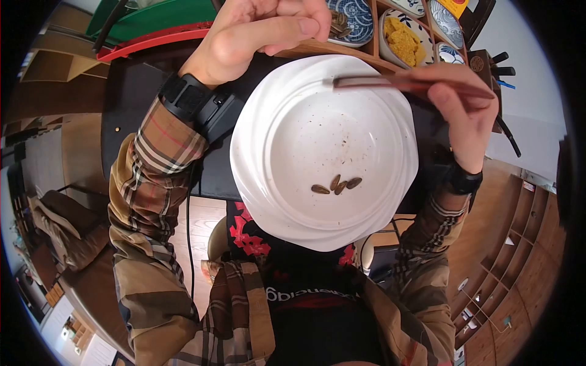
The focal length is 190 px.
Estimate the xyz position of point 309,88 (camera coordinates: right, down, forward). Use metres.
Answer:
(0.023, -0.089, 0.161)

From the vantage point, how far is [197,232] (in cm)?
102.6

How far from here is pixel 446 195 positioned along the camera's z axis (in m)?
0.183

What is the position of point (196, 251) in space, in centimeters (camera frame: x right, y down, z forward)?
(-57.9, 45.2, 107.0)

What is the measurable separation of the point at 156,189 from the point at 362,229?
243 millimetres

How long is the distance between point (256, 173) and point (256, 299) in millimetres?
176

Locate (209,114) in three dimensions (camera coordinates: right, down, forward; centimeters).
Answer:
(-7.3, -6.6, 16.2)

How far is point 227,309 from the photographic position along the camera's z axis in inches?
8.03

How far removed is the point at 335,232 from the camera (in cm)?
21.1

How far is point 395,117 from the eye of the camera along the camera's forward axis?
6.96 inches

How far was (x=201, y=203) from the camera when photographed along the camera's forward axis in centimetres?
103.1

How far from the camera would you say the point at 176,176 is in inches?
6.91

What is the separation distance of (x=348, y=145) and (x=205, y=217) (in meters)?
1.025

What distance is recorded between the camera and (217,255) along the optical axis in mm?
497

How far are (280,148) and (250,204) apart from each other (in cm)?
7.0

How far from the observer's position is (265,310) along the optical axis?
0.199 meters
